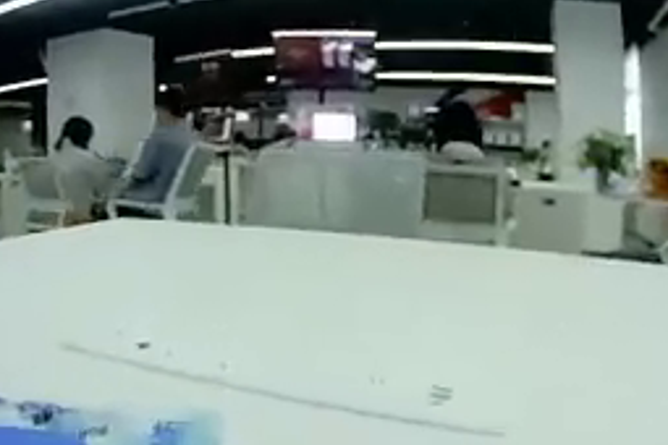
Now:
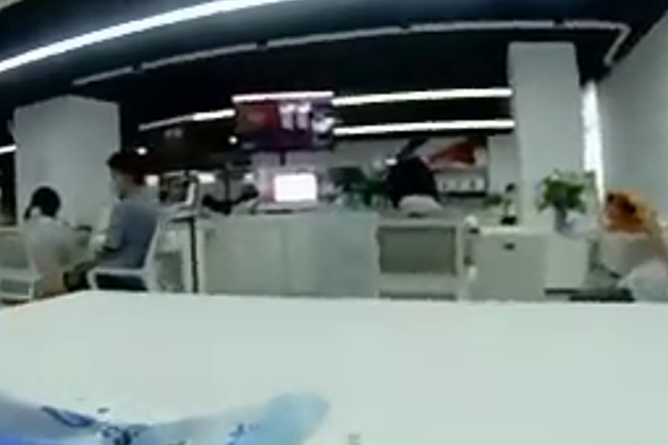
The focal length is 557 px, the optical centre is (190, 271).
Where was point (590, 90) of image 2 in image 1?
[634, 54]
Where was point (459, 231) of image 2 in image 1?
[501, 182]
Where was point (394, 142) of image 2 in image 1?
[432, 90]
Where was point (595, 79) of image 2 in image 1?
[639, 44]
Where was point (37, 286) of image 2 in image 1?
[66, 216]
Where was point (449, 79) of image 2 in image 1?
[491, 31]
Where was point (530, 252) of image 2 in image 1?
[570, 210]
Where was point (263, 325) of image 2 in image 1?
[309, 260]
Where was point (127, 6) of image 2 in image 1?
out of view
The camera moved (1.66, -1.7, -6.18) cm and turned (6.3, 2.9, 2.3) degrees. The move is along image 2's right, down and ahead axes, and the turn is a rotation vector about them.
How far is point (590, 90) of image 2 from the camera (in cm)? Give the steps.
Same point in image 1: (634, 54)
Lens distortion: too large to triangulate
Depth by eye ~ 440.2 cm
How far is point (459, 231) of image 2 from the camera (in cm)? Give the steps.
Same point in image 1: (501, 182)
Lens distortion: too large to triangulate
Depth by eye ~ 223.9 cm
